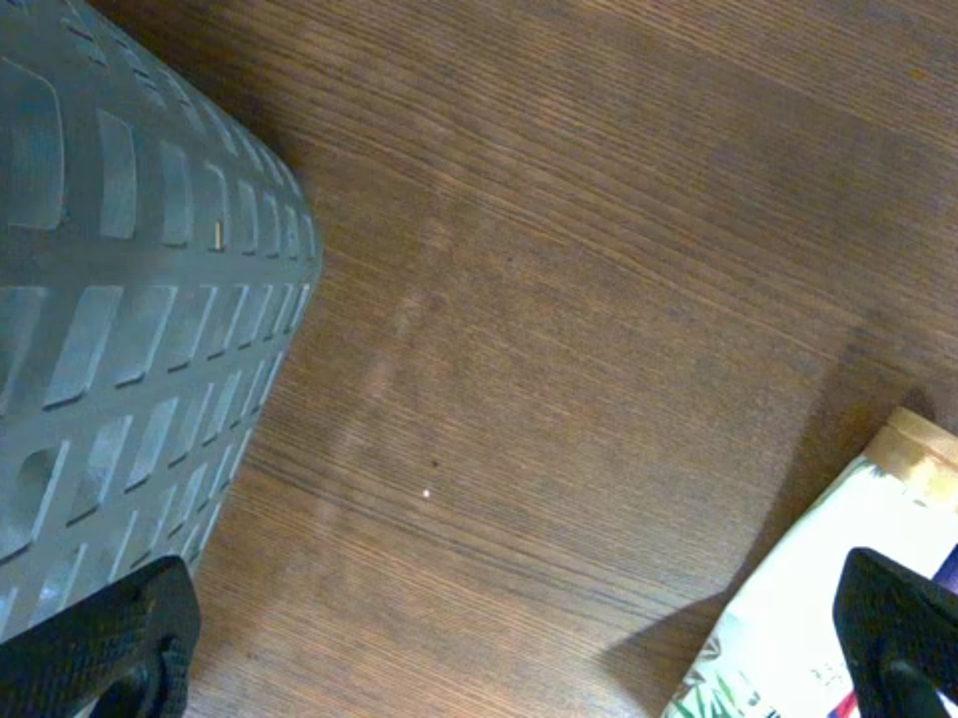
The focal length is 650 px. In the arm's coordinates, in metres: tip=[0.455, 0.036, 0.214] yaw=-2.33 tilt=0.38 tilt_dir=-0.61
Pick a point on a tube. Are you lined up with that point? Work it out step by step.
Tube: at (899, 507)
Where the gripper would land: (544, 394)
Offset right in the image ≈ 0.150 m
Offset up in the image ≈ -0.040 m
Image right, in the arm's axes = (cos(yaw), sin(yaw)) = (cos(-2.33), sin(-2.33)) = (-0.688, -0.725)
Image up, in the arm's axes = (-sin(yaw), cos(yaw)) = (0.725, -0.688)
Move = offset right × image right + offset up × image up = 0.150 × (-0.688, -0.725) + (-0.040) × (0.725, -0.688) = (-0.132, -0.081) m
New position = tip + move = (0.455, 0.036) + (-0.132, -0.081) = (0.323, -0.045) m
Distance to move = √((-0.132)² + (-0.081)²) = 0.155 m
Lined up (within 0.02 m)? 0.155 ≥ 0.02, so no
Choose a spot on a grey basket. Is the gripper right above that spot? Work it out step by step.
Grey basket: at (100, 248)
Where the gripper would land: (544, 394)
Offset right in the image ≈ -0.081 m
Offset up in the image ≈ 0.052 m
Image right, in the arm's axes = (cos(yaw), sin(yaw)) = (cos(-2.33), sin(-2.33)) = (-0.688, -0.725)
Image up, in the arm's axes = (-sin(yaw), cos(yaw)) = (0.725, -0.688)
Move = offset right × image right + offset up × image up = -0.081 × (-0.688, -0.725) + 0.052 × (0.725, -0.688) = (0.093, 0.023) m
New position = tip + move = (0.455, 0.036) + (0.093, 0.023) = (0.548, 0.059) m
Distance to move = √(0.093² + 0.023²) = 0.096 m
Lined up (within 0.02 m)? 0.096 ≥ 0.02, so no
